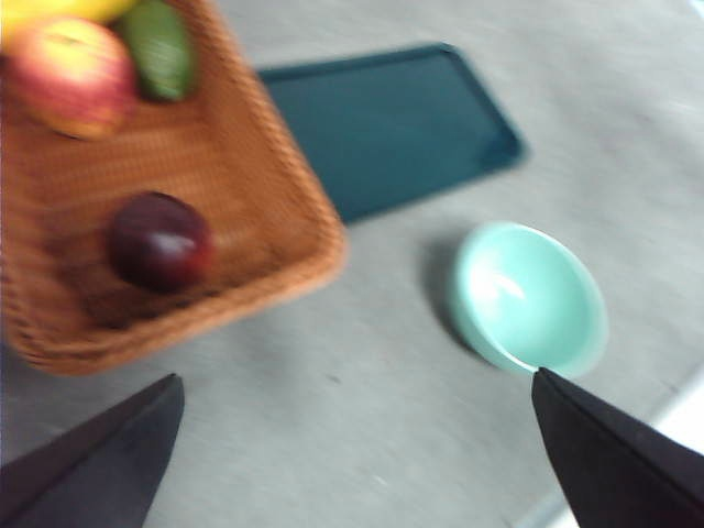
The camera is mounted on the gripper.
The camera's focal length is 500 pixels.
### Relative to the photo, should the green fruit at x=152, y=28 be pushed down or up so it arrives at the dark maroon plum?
down

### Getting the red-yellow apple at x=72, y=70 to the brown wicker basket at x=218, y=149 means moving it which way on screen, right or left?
right

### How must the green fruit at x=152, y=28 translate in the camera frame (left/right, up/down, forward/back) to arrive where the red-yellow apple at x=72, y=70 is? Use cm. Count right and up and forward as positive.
(-3.0, -4.9, -4.7)

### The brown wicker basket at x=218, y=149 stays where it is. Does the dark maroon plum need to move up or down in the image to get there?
up

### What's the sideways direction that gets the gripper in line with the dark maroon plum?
left

